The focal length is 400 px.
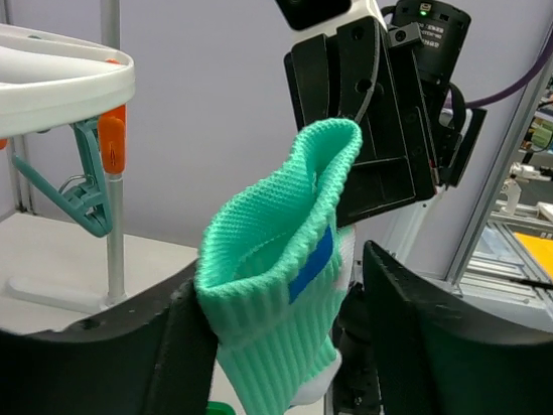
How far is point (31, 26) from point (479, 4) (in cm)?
84.4

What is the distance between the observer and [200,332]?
0.360ft

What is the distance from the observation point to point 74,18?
2.498ft

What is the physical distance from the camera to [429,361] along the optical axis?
7.4cm

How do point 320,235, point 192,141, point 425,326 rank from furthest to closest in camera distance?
point 192,141 > point 320,235 > point 425,326

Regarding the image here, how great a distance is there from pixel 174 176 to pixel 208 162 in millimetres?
85

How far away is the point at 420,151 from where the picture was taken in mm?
204

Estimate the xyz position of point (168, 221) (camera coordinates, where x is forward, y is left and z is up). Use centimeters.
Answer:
(93.8, 25.2, -3.1)

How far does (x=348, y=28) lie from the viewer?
204mm

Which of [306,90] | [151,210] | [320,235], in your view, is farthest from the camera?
[151,210]

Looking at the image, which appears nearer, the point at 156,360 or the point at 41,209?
the point at 156,360

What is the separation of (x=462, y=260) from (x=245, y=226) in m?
0.891

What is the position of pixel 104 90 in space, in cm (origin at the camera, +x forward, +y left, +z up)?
(18.2, 7.8, 5.4)

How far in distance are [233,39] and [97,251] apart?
0.503 metres

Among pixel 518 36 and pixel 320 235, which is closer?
pixel 320 235

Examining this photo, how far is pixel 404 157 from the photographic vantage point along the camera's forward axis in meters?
0.201

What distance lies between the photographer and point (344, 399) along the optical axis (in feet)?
1.909

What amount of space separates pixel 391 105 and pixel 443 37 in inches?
4.09

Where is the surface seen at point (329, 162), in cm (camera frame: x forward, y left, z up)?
(13.2, -1.8, 1.5)

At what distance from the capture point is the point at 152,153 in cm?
86.7

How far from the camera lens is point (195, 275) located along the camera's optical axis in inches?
4.31

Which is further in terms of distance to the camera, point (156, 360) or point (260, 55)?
point (260, 55)

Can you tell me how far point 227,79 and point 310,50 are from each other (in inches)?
23.80
